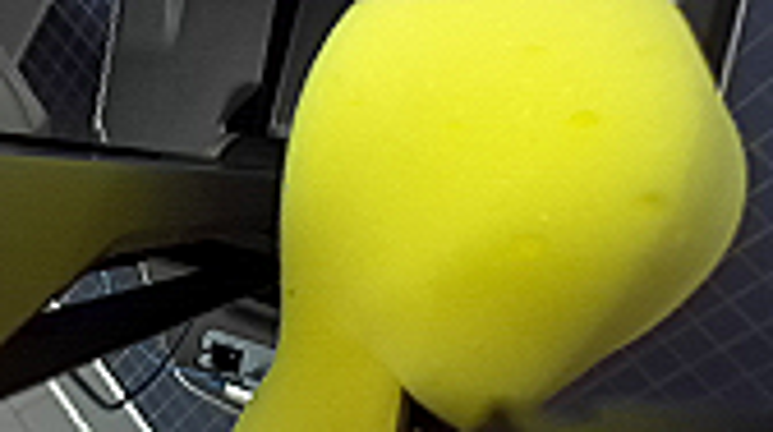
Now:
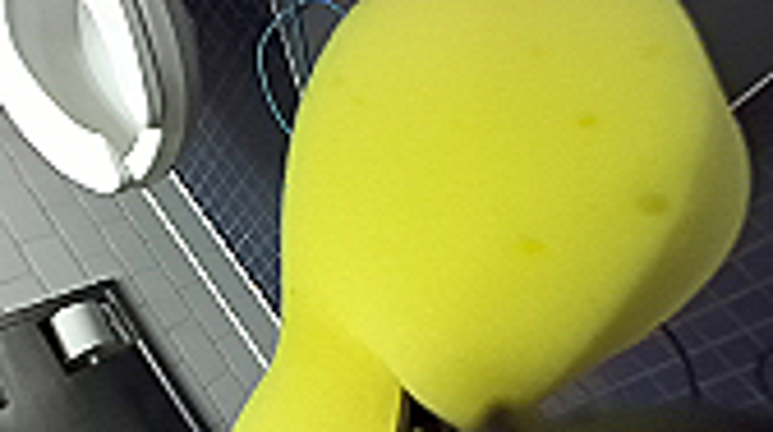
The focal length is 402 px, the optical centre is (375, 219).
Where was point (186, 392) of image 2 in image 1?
out of view
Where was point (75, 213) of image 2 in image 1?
out of view
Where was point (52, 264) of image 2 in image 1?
out of view
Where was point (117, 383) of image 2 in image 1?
out of view
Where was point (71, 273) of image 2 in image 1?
out of view
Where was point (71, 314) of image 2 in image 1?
out of view
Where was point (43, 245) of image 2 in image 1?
out of view
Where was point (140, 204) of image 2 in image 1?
out of view
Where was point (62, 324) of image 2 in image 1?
out of view
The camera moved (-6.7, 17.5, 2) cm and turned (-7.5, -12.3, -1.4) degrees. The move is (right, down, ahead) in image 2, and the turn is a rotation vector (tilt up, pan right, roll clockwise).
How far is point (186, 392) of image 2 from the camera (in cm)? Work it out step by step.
Match in image 1: out of view, so can't triangulate
Depth ≈ 86.7 cm
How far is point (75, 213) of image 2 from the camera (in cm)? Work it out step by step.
Match in image 1: out of view, so can't triangulate
Depth ≈ 98.6 cm
